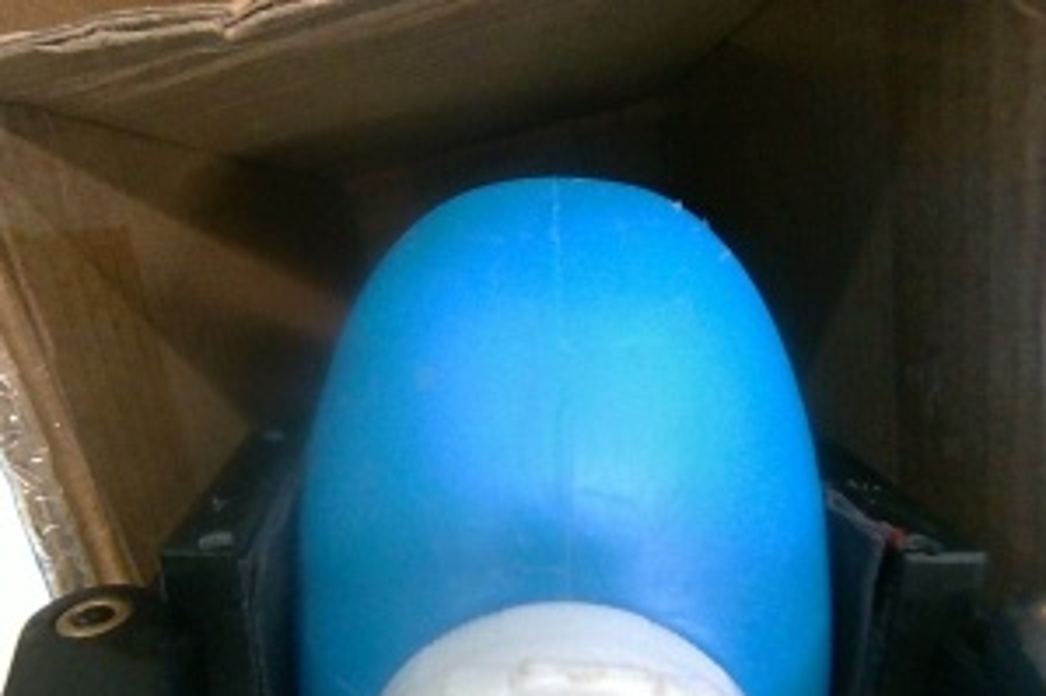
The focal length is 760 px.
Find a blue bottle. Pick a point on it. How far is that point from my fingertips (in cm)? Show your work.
Where the fingertips would meet: at (523, 472), depth ≈ 11.4 cm
Blue bottle: at (564, 449), depth ≈ 7.1 cm
Ahead = object depth − fingertip depth = 7.1 − 11.4 = -4.3 cm
Right of the fingertips ≈ 0.0 cm
Down from the fingertips ≈ -0.5 cm
Distance = √(ahead² + right² + down²) = √((-4.3)² + 0.0² + (-0.5)²) = 4.3 cm
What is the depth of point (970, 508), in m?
0.072
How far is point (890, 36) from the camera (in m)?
0.086
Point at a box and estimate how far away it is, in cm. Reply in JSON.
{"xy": [176, 155], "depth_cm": 11.1}
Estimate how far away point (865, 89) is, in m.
0.093
